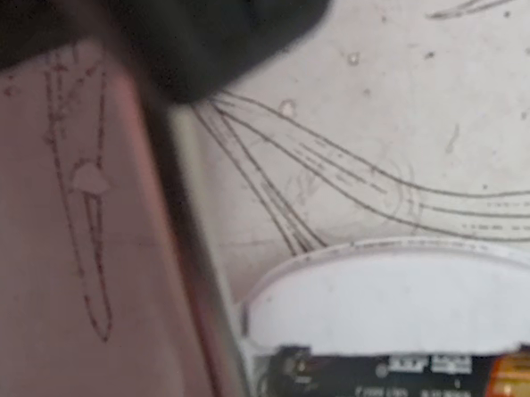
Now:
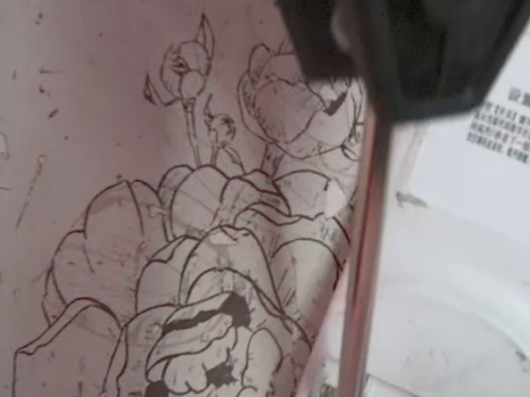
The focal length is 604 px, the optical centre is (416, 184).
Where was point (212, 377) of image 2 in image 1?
out of view
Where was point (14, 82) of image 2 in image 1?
out of view
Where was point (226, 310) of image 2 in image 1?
out of view
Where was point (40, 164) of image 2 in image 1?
out of view
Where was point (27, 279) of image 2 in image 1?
out of view
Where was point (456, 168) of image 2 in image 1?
out of view
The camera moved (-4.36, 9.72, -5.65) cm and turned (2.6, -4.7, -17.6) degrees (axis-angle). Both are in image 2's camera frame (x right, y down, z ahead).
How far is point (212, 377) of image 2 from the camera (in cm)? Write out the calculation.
Match in image 1: out of view, so can't triangulate
Depth by eye ≈ 15.2 cm
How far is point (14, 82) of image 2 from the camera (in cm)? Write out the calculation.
Match in image 1: out of view, so can't triangulate
Depth by eye ≈ 16.1 cm
